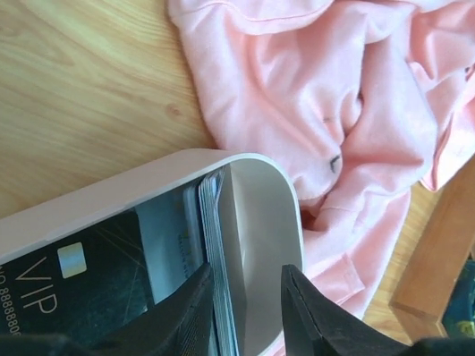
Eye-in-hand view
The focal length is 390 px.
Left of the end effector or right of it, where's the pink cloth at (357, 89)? Right
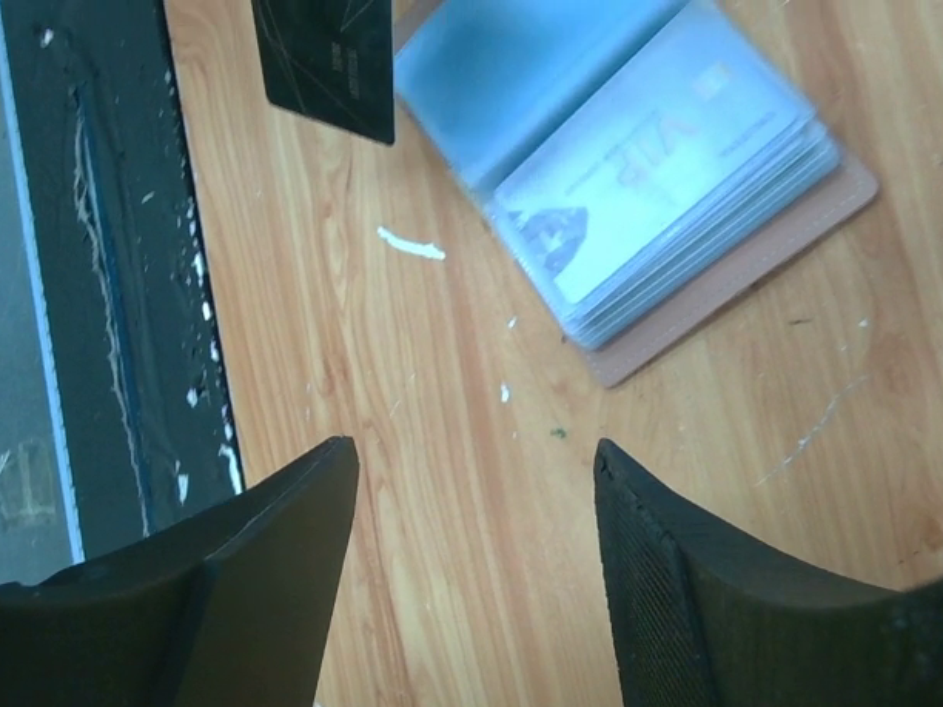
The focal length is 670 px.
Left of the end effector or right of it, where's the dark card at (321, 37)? Left
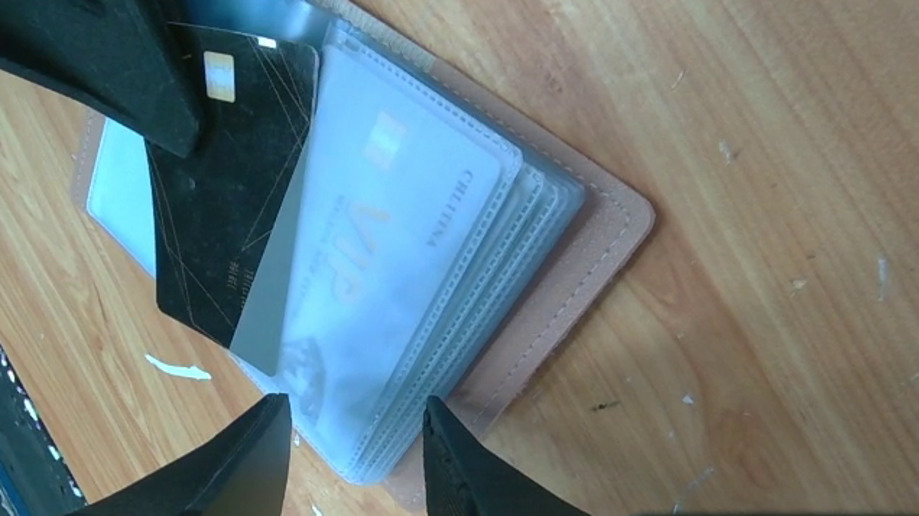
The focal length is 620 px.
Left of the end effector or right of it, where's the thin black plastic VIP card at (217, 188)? Left
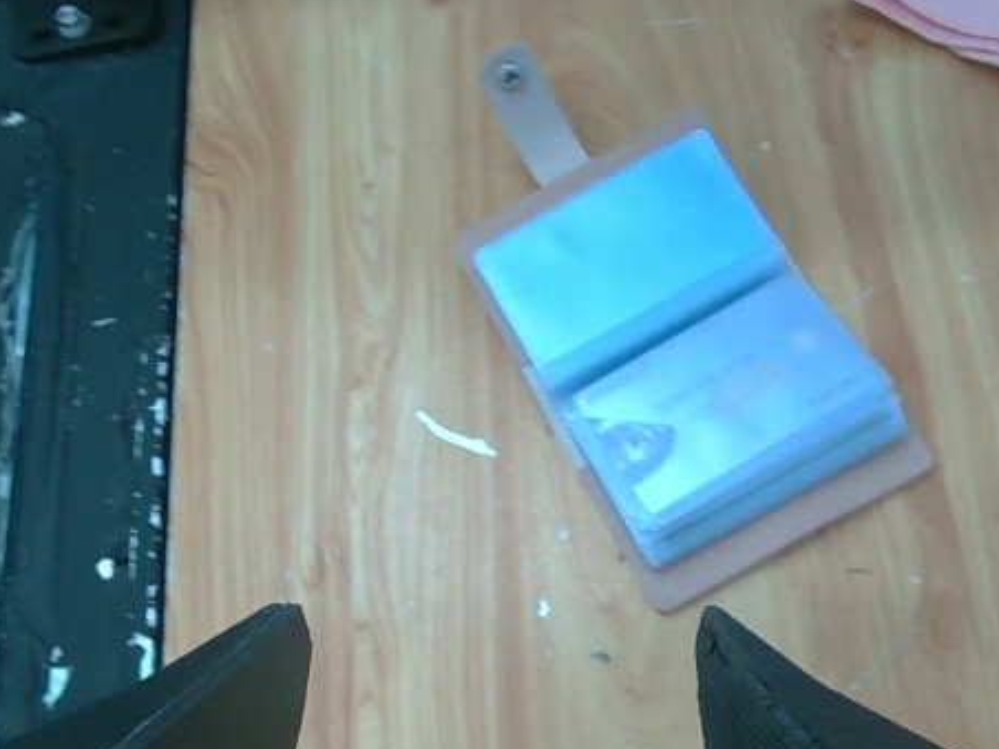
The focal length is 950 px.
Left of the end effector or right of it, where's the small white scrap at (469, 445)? Left
